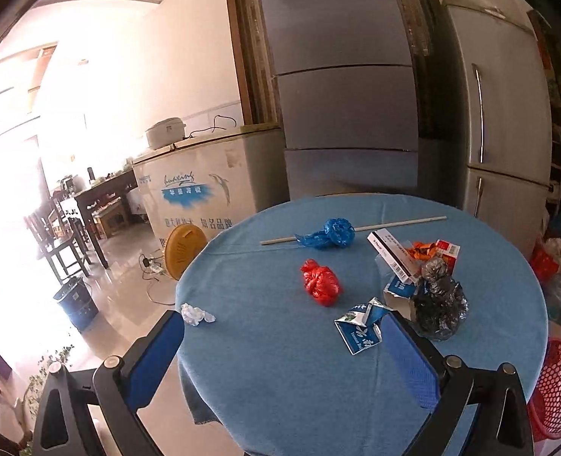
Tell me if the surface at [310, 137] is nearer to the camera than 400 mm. Nope
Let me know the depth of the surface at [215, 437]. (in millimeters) 595 mm, roughly.
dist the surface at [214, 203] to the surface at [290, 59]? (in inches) Roughly 36.4 in in a straight line.
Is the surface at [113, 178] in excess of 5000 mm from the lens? Nope
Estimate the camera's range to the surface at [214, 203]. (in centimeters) Depth: 137.6 cm.
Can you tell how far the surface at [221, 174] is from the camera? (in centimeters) 126.5 cm.
